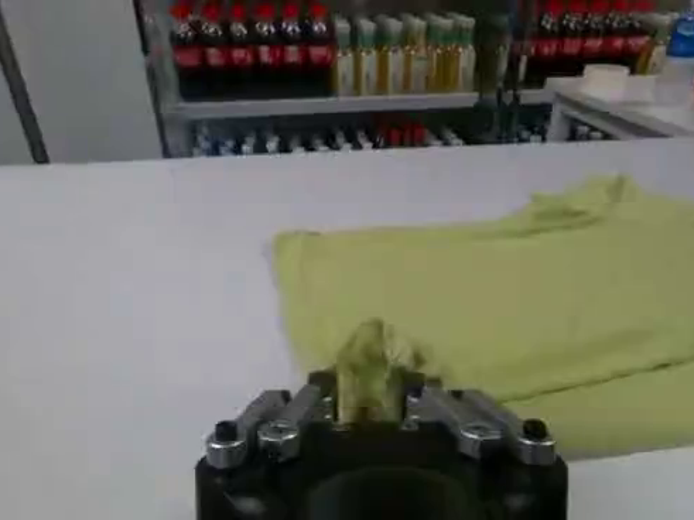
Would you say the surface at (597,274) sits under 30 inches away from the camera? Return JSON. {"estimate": true}
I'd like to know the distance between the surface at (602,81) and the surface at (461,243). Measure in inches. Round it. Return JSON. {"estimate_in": 38}
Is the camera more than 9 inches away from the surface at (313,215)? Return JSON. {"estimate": true}
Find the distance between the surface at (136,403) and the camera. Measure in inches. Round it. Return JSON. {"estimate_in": 11}
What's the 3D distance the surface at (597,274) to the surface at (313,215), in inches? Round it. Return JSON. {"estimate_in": 11}
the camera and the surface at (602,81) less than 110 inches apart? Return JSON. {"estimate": true}
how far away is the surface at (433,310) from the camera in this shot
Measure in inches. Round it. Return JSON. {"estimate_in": 14}
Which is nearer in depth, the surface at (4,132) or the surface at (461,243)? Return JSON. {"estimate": "surface at (461,243)"}
